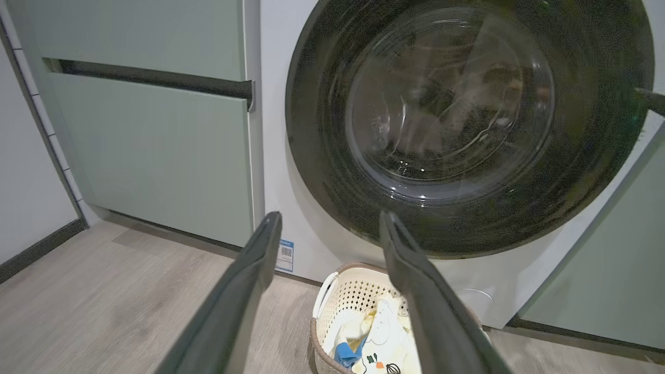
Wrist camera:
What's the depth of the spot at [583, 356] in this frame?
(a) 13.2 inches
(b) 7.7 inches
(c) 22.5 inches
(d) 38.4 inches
c
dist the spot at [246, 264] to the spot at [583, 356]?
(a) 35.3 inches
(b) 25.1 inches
a
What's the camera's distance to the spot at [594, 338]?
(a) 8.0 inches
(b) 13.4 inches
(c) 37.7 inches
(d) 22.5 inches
d
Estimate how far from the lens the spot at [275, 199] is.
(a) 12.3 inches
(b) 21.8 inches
b
